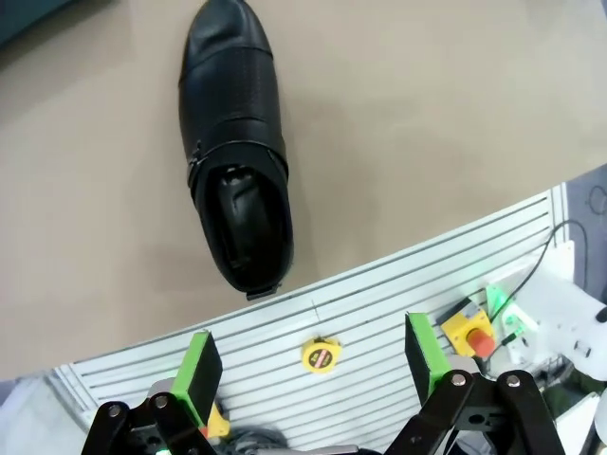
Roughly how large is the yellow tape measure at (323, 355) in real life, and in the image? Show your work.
Real size: about 5.8 cm
Endpoints: (302, 355), (338, 355)
Apparent size = 338 - 302 = 36 px
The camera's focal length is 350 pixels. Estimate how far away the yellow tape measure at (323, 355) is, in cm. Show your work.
Distance = focal length * real size / apparent size = 350 * 5.8 / 36 = 56.4 cm
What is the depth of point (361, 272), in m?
0.525
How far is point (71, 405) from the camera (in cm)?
55.0
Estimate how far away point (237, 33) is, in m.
0.260
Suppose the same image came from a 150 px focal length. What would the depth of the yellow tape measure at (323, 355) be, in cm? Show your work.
Distance = focal length * real size / apparent size = 150 * 5.8 / 36 = 24.2 cm
